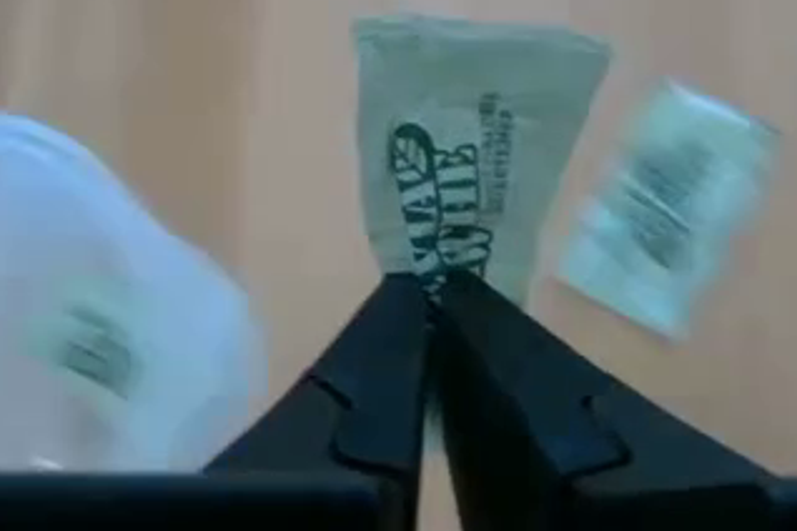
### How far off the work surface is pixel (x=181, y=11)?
0.0 cm.

